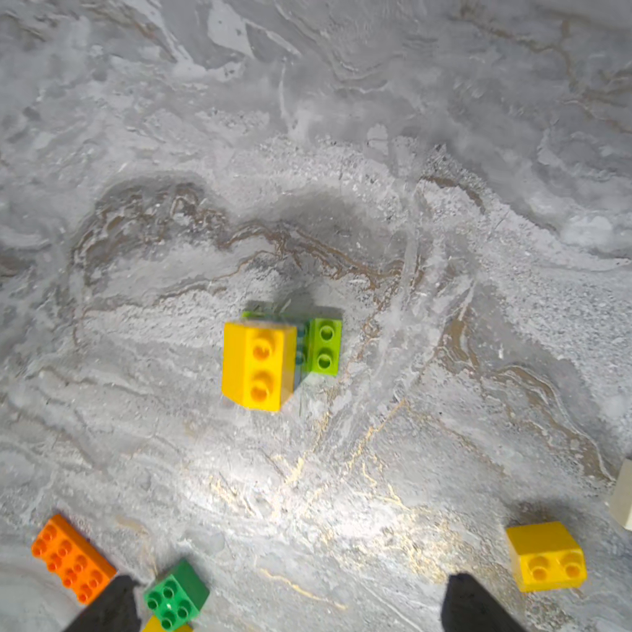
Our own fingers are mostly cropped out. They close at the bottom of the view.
<question>Does reaching the loose yellow brick mean moving the hand left or right?</question>
<answer>For the loose yellow brick, it's right.</answer>
<question>Can you tell how far the loose yellow brick is from the camera? In centimeters, please.</question>
<answer>It's 22.8 cm away.</answer>
